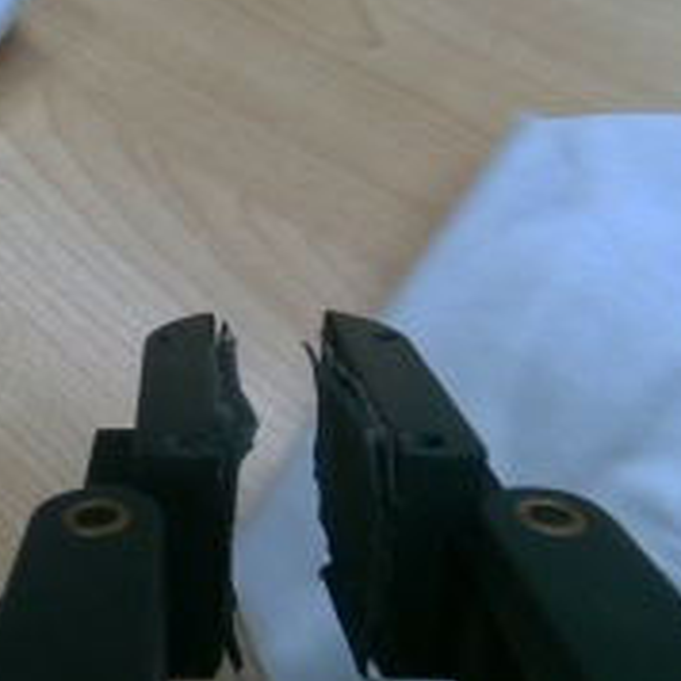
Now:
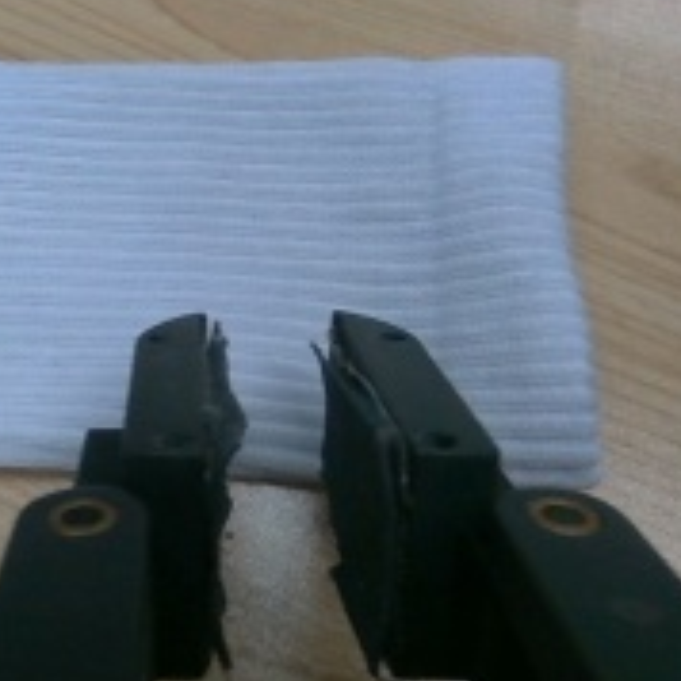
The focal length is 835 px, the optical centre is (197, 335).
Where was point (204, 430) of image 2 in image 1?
on the gripper
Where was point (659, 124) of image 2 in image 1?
out of view
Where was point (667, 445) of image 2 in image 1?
out of view
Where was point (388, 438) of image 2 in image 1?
on the gripper
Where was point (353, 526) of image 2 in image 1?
on the gripper
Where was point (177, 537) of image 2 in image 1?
on the gripper
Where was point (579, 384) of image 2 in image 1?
out of view
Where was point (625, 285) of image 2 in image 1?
out of view
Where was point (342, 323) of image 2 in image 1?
on the gripper
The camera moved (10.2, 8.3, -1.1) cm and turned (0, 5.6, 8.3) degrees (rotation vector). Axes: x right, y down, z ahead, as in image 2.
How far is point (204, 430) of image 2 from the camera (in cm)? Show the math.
Same point in image 1: it moves with the camera, so can't triangulate
Depth by eye ≈ 7.8 cm
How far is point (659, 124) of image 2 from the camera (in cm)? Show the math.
Same point in image 1: out of view, so can't triangulate
Depth by eye ≈ 13.8 cm
